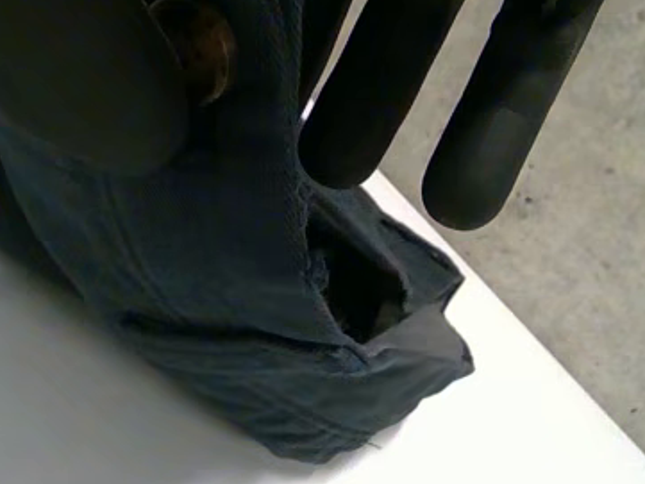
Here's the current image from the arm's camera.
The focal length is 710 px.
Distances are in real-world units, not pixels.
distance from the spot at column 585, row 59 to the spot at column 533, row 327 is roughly 23.2 cm
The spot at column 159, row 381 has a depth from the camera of 21.5 cm.
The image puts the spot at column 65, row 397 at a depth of 18.2 cm.
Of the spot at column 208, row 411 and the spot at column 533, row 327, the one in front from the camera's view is the spot at column 208, row 411.
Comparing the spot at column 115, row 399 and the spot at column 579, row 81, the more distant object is the spot at column 579, row 81.
